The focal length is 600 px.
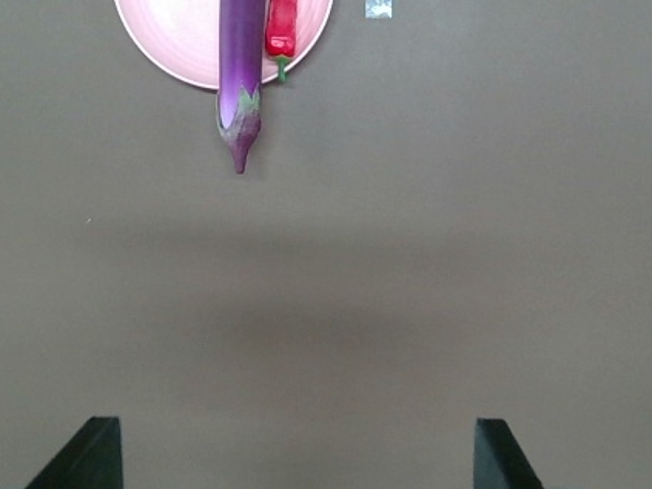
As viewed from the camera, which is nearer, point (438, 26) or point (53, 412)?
point (438, 26)

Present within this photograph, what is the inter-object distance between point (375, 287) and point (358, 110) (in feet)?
0.574

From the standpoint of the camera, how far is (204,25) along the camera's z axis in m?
0.538

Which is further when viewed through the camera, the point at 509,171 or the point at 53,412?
the point at 53,412

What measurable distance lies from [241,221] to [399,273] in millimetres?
164

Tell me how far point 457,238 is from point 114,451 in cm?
47.5

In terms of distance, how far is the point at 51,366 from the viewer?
2.037 feet

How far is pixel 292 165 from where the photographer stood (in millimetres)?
571

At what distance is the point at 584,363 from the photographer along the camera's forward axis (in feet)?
2.020

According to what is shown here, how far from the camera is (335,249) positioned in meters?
0.590

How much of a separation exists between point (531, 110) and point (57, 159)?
1.492 feet

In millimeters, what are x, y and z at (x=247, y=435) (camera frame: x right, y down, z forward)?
(-82, 198, 636)

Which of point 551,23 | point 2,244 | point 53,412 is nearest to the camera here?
point 551,23

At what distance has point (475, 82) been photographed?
55.1 cm

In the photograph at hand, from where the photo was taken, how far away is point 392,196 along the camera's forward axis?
577 millimetres

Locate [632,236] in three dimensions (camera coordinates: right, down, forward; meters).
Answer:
(0.304, -0.008, 0.584)

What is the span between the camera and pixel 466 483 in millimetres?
647

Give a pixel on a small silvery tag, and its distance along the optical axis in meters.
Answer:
(376,3), 0.536 meters
